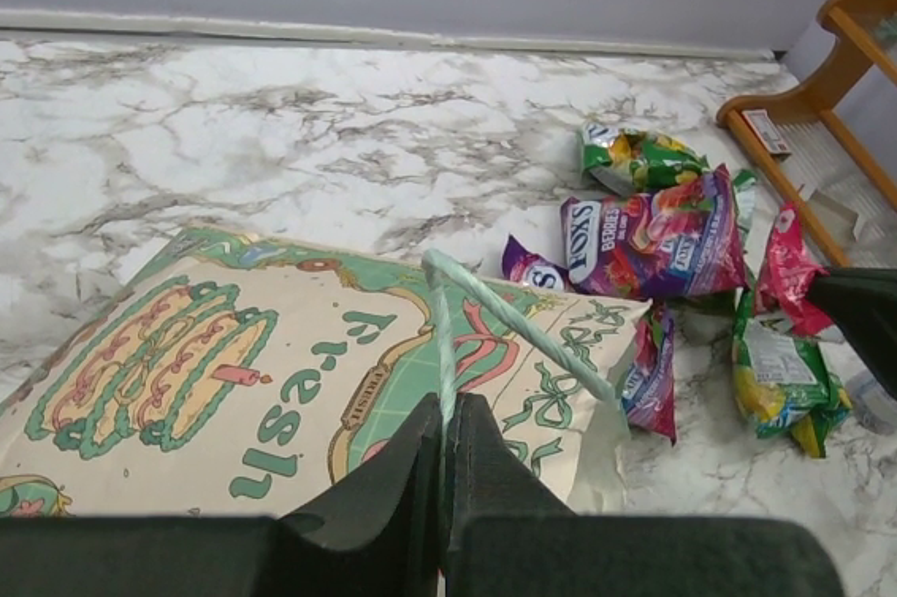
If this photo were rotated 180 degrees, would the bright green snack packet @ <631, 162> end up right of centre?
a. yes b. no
b
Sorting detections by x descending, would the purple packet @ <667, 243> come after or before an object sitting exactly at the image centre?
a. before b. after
a
